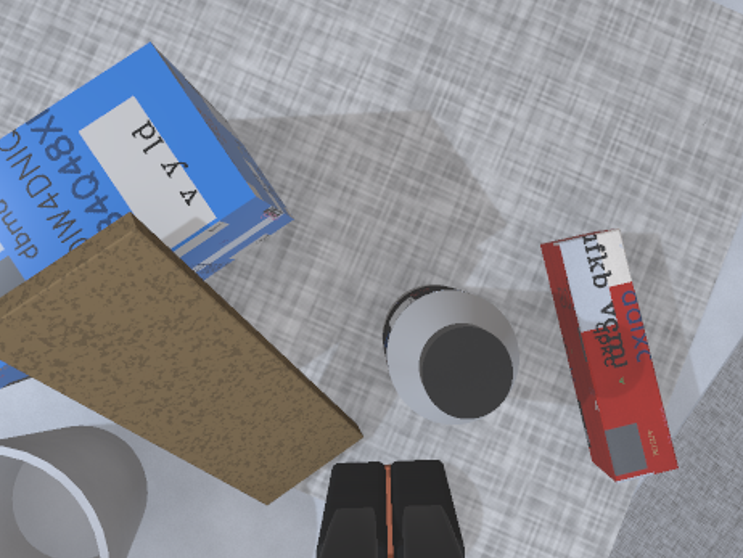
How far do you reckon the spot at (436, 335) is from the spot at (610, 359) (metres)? 0.113
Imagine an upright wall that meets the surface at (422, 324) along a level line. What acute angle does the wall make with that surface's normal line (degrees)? 62
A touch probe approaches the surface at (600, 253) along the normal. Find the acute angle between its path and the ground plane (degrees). 90
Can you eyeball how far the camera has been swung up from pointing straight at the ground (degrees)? 2
